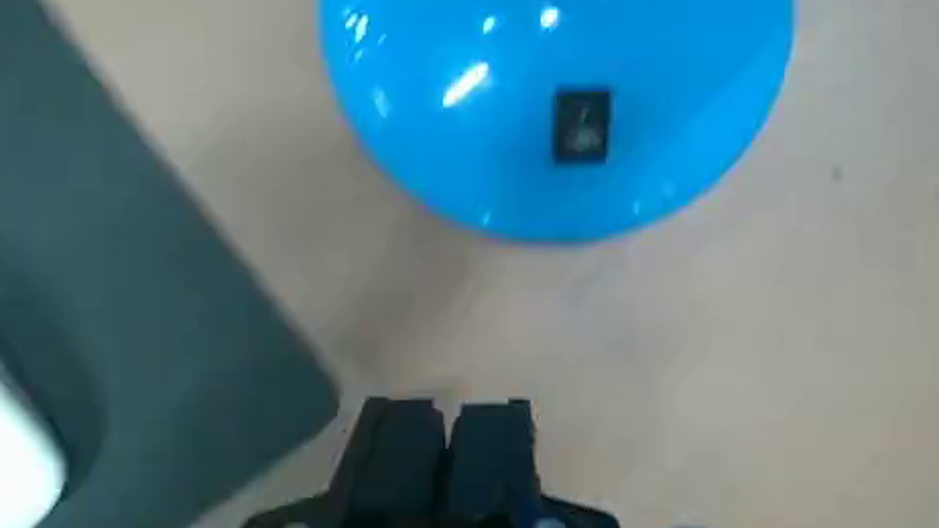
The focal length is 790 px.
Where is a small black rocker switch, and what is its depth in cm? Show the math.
Pixel: (584, 126)
Edge pixels: (579, 163), (583, 90)
Span in pixels = sqrt((583 - 579)^2 + (163 - 90)^2) = 73 px
Real span ≈ 1.8 cm
Distance from the camera = focal length * real span / span in pixels = 790 * 1.8 / 73 = 19.5 cm
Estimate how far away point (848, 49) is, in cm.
23.4
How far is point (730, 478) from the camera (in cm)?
23.7
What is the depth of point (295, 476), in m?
0.229
